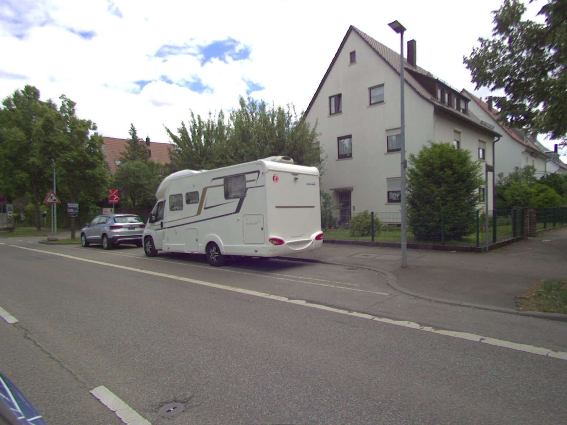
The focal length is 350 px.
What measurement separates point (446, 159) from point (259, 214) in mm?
6843

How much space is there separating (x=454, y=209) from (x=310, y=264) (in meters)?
5.14

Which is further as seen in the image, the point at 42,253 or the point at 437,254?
the point at 42,253

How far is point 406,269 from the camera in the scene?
8.72 metres

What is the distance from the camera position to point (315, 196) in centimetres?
1022

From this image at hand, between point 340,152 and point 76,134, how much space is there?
15424 mm

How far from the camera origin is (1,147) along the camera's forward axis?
99.3ft

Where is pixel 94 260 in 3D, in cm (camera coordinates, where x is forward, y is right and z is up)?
(1258, -671, -165)

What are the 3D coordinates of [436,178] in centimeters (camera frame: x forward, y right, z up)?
(1186, 517, 111)

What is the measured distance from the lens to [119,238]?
627 inches

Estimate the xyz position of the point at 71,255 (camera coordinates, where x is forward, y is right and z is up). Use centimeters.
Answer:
(1405, -837, -167)

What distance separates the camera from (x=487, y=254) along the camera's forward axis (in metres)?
10.1

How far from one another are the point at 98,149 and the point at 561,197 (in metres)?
33.4

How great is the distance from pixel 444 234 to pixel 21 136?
31870 millimetres

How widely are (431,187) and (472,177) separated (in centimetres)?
163

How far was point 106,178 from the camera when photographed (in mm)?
20907

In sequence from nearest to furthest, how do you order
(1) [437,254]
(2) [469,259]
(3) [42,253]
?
(2) [469,259], (1) [437,254], (3) [42,253]

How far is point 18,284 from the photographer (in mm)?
8036

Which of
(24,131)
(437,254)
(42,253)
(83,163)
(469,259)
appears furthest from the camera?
(24,131)

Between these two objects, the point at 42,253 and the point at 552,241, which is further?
the point at 42,253

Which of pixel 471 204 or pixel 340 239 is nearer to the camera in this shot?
pixel 471 204

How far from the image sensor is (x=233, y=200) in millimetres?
9592

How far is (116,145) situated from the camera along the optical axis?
169 ft
